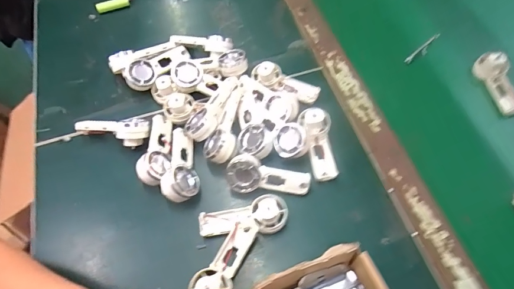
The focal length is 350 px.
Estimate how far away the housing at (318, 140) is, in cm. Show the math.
Endpoints: (310, 107), (331, 179)
Actual size ≈ 9.2 cm
Size in pixels = √((331 − 310)² + (179 − 107)²) = 75 px
Distance = focal length × actual size / size in pixels = 350 × 9.2 / 75 = 42.9 cm
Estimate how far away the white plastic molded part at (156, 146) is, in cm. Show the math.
Endpoints: (169, 120), (146, 184)
Actual size ≈ 8.4 cm
Size in pixels = √((169 − 146)² + (184 − 120)²) = 68 px
Distance = focal length × actual size / size in pixels = 350 × 8.4 / 68 = 43.2 cm
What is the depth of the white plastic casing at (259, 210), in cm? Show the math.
Endpoints: (198, 217), (288, 213)
Actual size ≈ 9.7 cm
Size in pixels = √((288 − 198)² + (217 − 213)²) = 90 px
Distance = focal length × actual size / size in pixels = 350 × 9.7 / 90 = 37.7 cm
